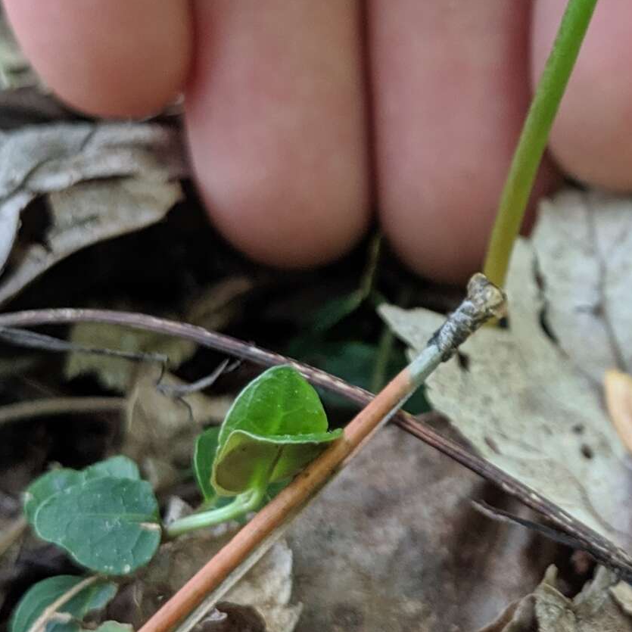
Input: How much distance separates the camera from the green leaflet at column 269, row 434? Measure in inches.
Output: 4.0 in from the camera.
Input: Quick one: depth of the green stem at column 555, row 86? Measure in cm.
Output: 10.8 cm from the camera.
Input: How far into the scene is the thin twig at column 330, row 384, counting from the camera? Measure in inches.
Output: It's about 4.4 in away.
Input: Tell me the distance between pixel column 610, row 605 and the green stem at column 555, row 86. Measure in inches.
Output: They're about 1.6 in apart.
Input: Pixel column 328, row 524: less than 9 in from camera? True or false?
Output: true
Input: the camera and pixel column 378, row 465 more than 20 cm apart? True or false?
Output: false
